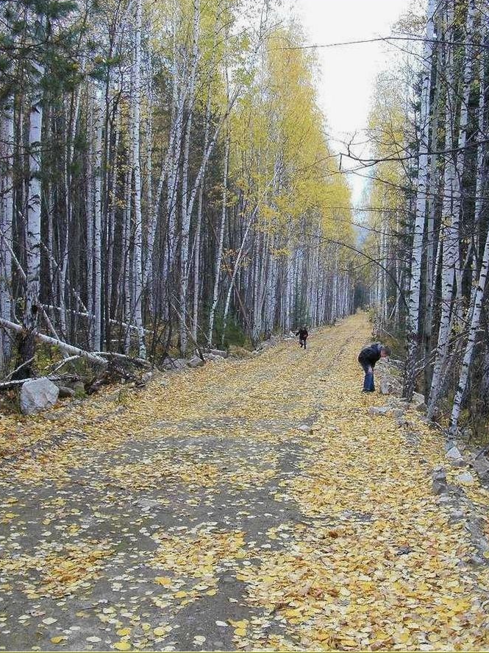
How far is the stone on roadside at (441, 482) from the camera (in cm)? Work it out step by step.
Opposite edges: (437, 467), (441, 494)
Actual size ≈ 32.1 cm
Size in the image = √((441 − 437)² + (494 − 467)²) = 27 px
Focal length ≈ 560 px
Depth = focal length × actual size / size in the image = 560 × 32.1 / 27 = 665.8 cm
